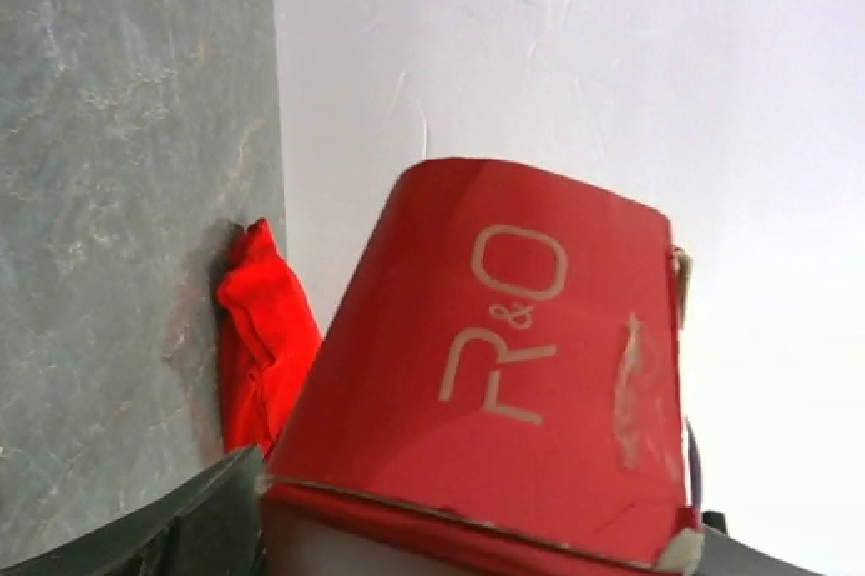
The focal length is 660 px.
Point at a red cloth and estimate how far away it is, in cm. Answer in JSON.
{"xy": [269, 344], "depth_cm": 50.4}
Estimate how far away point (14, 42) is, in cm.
24.7
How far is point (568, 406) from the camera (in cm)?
8.2
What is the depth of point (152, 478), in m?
0.378
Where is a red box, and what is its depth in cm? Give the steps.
Location: (476, 469)
Opposite edges: (269, 470), (681, 434)
Apparent size = sqrt((681 - 269)**2 + (470 - 434)**2) = 414 px
Physical size ~ 5.1 cm
Distance from the camera = focal length * physical size / apparent size = 660 * 5.1 / 414 = 8.1 cm
